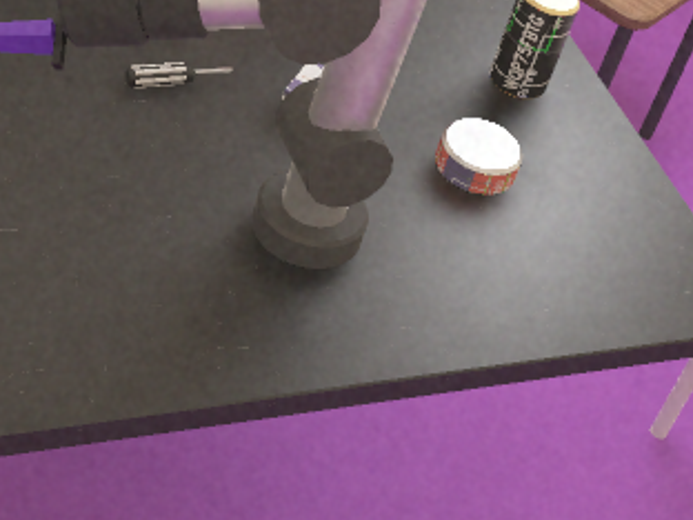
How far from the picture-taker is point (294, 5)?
1.015 m

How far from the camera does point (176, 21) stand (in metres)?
1.046

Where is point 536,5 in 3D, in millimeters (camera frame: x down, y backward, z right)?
(-265, -1586, 198)

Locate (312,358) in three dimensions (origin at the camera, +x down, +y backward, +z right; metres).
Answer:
(0.084, -1.324, -0.029)

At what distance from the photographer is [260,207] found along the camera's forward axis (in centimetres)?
139.5

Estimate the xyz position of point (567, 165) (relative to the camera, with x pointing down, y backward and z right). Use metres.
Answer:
(-0.099, -1.603, 0.232)

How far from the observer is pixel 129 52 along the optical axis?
5.128ft

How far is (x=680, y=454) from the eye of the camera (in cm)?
242.2

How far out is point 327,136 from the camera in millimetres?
1312

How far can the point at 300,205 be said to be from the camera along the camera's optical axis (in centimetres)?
137.9

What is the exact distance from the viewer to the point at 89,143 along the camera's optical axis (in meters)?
1.452

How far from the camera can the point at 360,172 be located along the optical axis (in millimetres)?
1337
